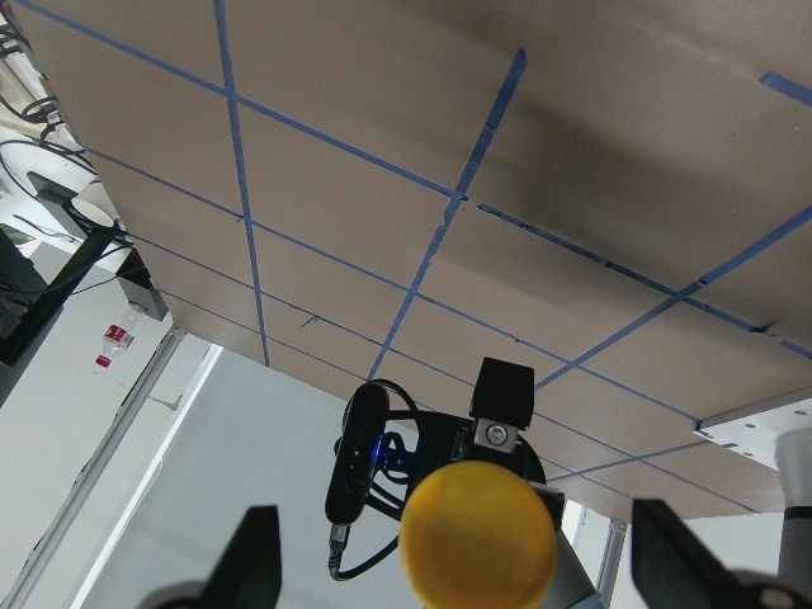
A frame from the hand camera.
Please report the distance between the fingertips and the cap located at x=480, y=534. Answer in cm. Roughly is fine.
~1 cm.
